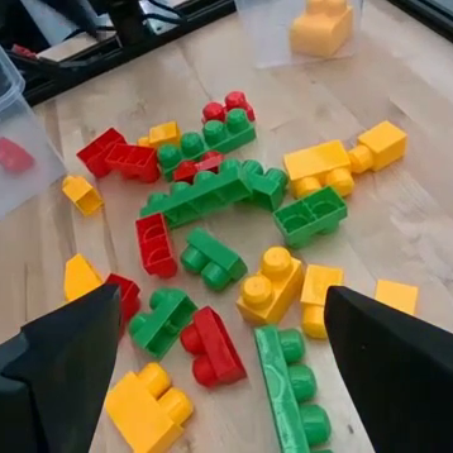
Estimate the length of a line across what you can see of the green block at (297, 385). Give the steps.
Real span ≈ 3.8 cm
Edge pixels: (269, 393), (314, 381)
Span in pixels = √((314 - 269)² + (393 - 381)²) = 47 px
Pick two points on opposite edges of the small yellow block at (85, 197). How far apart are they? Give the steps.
Real span ≈ 5.9 cm
Edge pixels: (66, 178), (97, 209)
Span in pixels = √((97 - 66)² + (209 - 178)²) = 44 px
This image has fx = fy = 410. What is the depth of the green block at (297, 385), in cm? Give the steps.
Distance from the camera = focal length × real span / span in pixels = 410 × 3.8 / 47 = 33.1 cm
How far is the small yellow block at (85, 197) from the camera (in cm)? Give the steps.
Distance from the camera = focal length × real span / span in pixels = 410 × 5.9 / 44 = 55.0 cm
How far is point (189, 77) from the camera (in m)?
0.643
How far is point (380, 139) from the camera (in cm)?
42.1
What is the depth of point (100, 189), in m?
0.555
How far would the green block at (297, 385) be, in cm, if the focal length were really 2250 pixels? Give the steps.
Distance from the camera = focal length × real span / span in pixels = 2250 × 3.8 / 47 = 181.9 cm
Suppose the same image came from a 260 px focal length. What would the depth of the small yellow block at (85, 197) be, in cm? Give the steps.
Distance from the camera = focal length × real span / span in pixels = 260 × 5.9 / 44 = 34.9 cm
